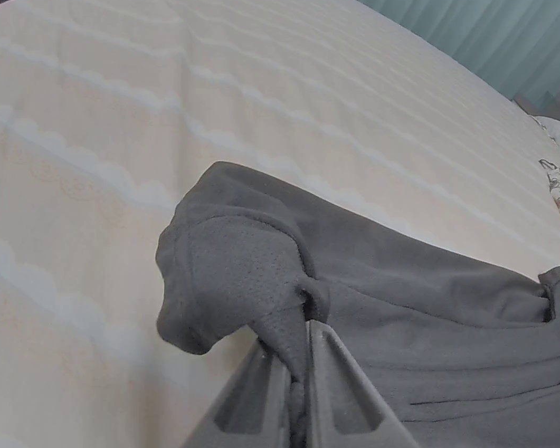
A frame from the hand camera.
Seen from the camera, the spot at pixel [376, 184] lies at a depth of 23.9 cm.
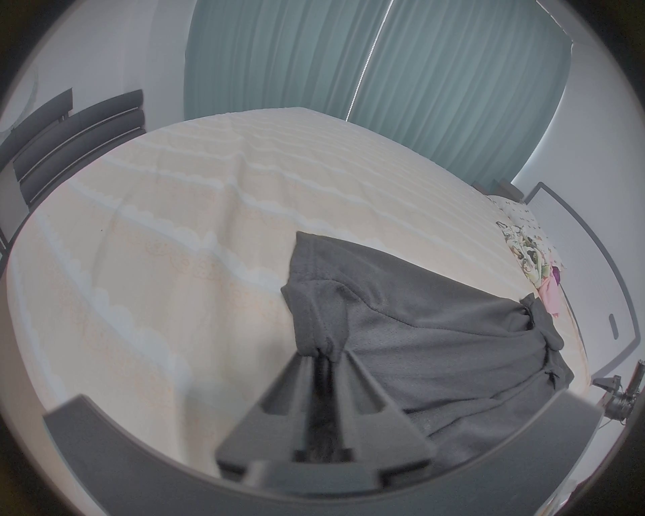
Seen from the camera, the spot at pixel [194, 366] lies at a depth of 7.0 cm.
